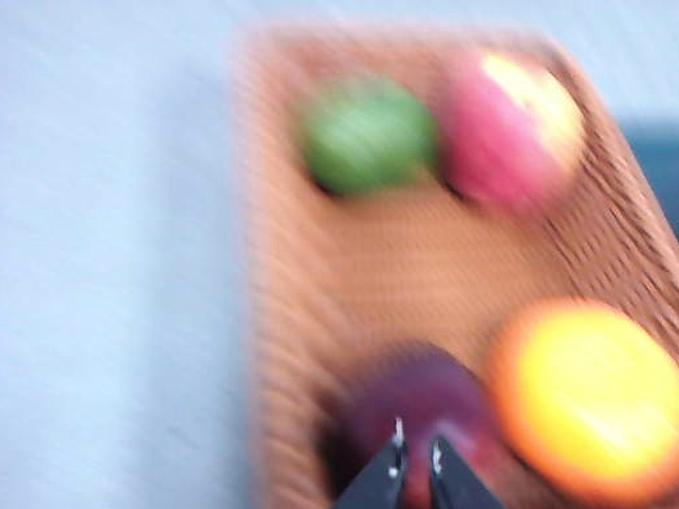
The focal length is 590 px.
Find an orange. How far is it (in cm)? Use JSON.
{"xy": [595, 404], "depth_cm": 22.5}
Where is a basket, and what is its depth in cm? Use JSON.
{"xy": [357, 275], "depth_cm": 32.1}
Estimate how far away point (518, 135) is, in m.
0.304
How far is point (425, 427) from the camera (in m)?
0.211
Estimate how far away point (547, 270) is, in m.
0.343
